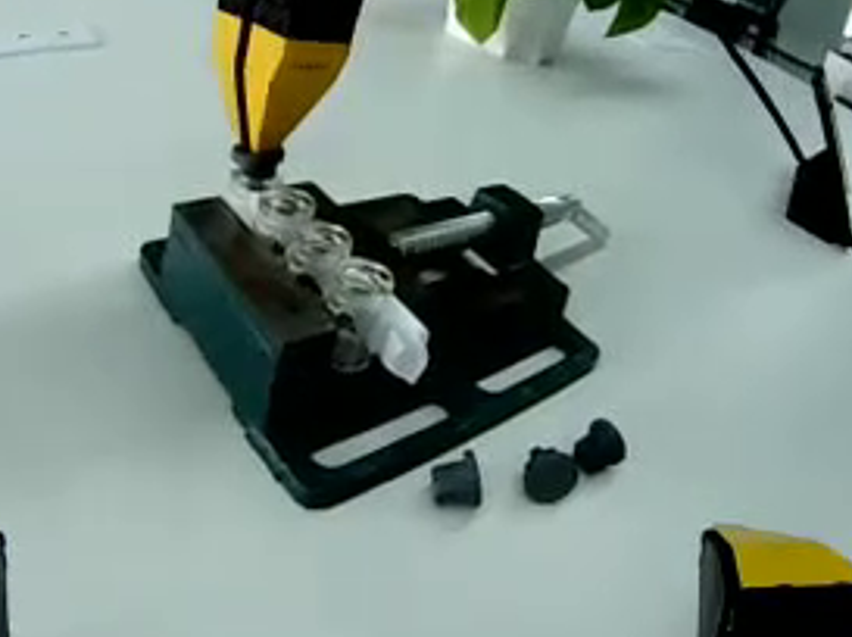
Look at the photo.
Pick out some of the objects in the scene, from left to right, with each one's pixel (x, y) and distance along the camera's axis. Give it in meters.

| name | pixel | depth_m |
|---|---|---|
| clear plastic part | [282, 217] | 0.220 |
| clear plastic part | [316, 254] | 0.210 |
| clear plastic part | [357, 291] | 0.199 |
| small black rubber plug | [454, 485] | 0.192 |
| black bench vise | [504, 341] | 0.261 |
| small black rubber plug | [547, 476] | 0.202 |
| small black rubber plug | [600, 448] | 0.215 |

